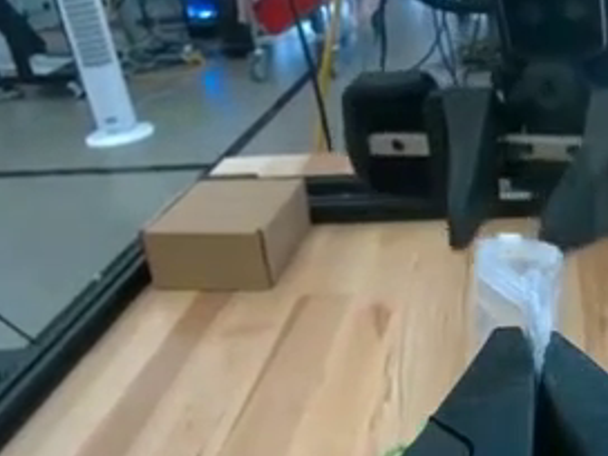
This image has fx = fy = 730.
pixel (434,177) or pixel (88,197) nearer camera - pixel (434,177)
pixel (562,419) range from camera - 7.1 cm
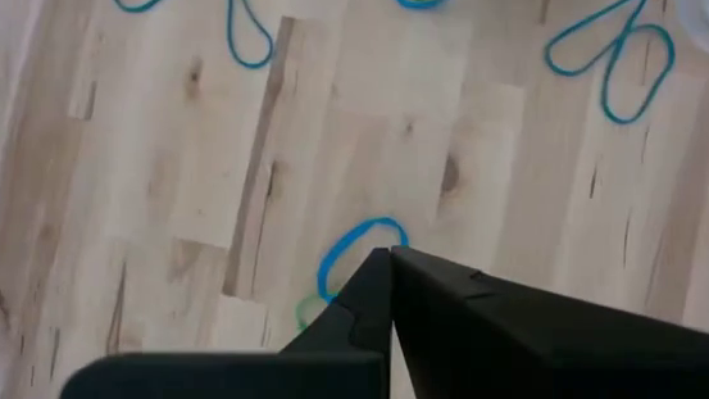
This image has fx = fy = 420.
pixel (550,184) range from camera - 28.1 cm
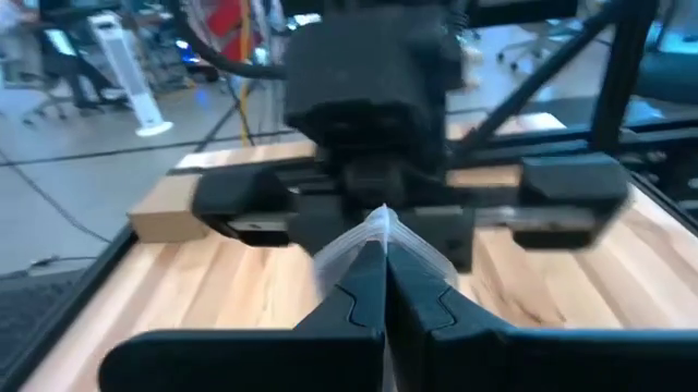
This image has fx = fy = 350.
pixel (368,354) range from camera - 3.4 cm
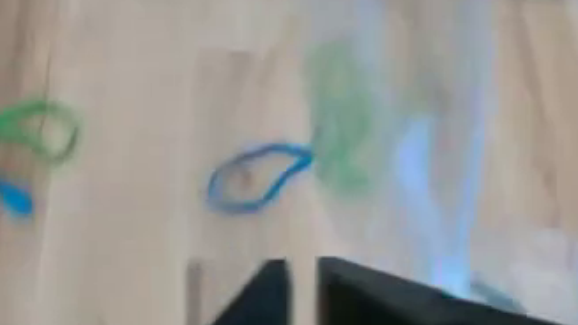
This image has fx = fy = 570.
pixel (333,237) range from camera - 37.6 cm
